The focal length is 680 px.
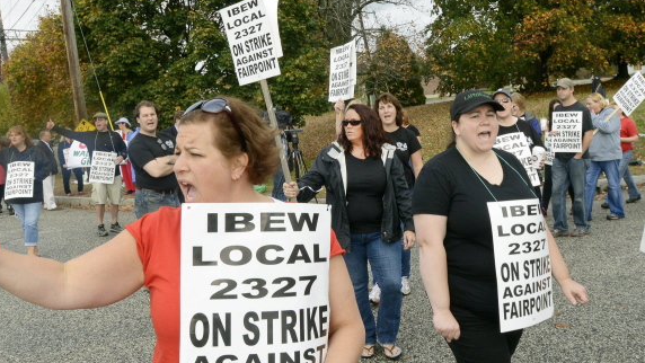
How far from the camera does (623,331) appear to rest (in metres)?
5.23

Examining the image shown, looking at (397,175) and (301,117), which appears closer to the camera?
(397,175)

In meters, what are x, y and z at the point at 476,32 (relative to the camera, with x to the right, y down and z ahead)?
(6.31, -6.09, 27.94)

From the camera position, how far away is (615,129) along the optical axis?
9.76 meters

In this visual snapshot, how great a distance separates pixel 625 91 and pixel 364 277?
6.75 meters

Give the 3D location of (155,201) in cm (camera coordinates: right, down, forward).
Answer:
(-183, 22, 763)

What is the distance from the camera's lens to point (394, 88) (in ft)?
100.0

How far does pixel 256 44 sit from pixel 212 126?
564 centimetres

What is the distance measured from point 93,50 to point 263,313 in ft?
75.5

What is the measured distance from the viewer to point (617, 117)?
32.0 feet

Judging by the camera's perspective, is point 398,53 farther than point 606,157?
Yes

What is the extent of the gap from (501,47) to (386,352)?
25200 millimetres

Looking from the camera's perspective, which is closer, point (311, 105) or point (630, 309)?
point (630, 309)

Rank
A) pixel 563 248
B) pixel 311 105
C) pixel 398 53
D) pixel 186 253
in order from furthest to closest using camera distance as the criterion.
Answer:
1. pixel 398 53
2. pixel 311 105
3. pixel 563 248
4. pixel 186 253

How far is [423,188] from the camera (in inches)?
125

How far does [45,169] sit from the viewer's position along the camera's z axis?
35.7 feet

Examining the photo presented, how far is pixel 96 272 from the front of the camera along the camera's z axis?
1997mm

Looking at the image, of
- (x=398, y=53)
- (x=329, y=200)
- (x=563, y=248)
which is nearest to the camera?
(x=329, y=200)

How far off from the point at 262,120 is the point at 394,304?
3.16 metres

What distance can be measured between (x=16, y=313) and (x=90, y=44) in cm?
1723

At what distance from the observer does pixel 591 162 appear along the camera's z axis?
989 centimetres

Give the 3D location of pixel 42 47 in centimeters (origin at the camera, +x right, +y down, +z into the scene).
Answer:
(-1173, -558, 2974)

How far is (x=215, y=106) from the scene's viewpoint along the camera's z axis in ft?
6.93
